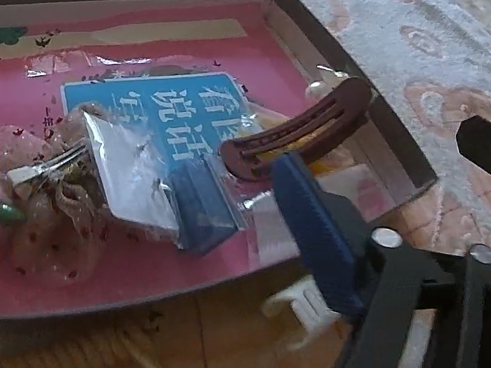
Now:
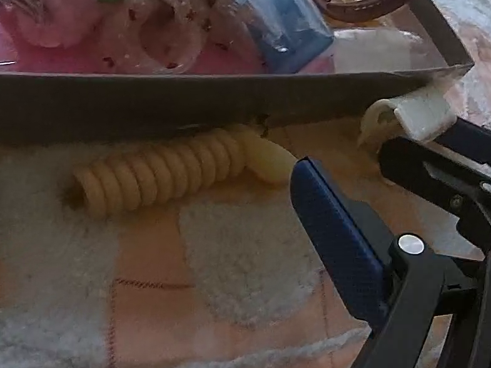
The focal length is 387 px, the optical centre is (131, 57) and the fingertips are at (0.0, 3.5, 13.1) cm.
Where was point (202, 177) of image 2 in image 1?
out of view
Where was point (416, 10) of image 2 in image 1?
[379, 124]
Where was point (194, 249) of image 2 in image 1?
out of view
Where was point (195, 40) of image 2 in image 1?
[92, 252]
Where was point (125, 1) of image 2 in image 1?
[27, 222]
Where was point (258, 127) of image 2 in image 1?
[148, 326]
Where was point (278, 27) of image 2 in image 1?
[177, 225]
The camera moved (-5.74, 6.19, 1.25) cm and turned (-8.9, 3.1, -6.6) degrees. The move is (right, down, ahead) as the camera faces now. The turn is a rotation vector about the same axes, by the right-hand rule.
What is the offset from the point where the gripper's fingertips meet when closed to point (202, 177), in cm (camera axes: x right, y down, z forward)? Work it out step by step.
Same point in image 1: out of view, so can't triangulate
Depth ≈ 11.9 cm
Right of the camera ≈ 2.3 cm
Down from the camera ≈ 3.9 cm
From the fingertips = (right, down, depth) − fingertips = (2.3, 3.9, 11.9) − (0.0, 3.5, 13.1) = (2.3, 0.4, -1.2) cm
Is that point where the fingertips would close? maybe
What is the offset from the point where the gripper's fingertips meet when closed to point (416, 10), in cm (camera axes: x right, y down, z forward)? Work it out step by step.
Same point in image 1: (379, 124)
Lens distortion: too large to triangulate
Depth ≈ 22.7 cm
Right of the camera ≈ 21.1 cm
Down from the camera ≈ -3.4 cm
From the fingertips = (right, down, depth) − fingertips = (21.1, -3.4, 22.7) − (0.0, 3.5, 13.1) = (21.1, -6.9, 9.6) cm
Is that point where the fingertips would close? no
